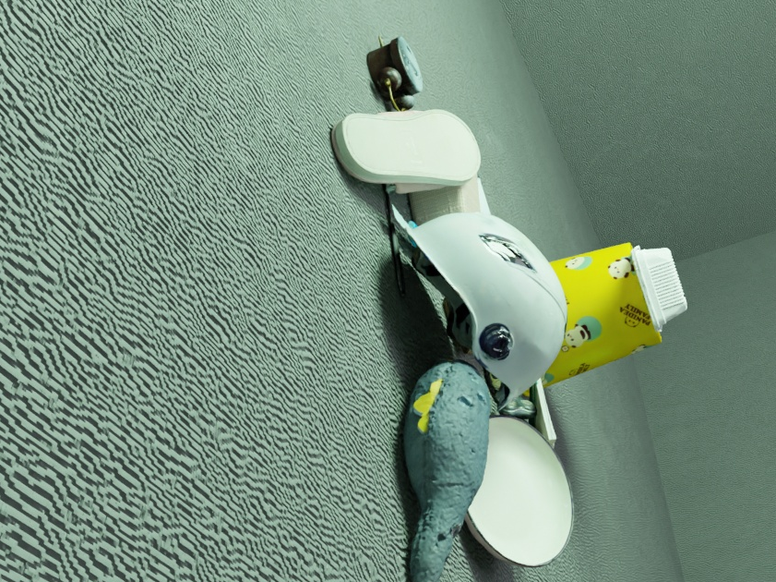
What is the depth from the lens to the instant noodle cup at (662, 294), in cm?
139.0
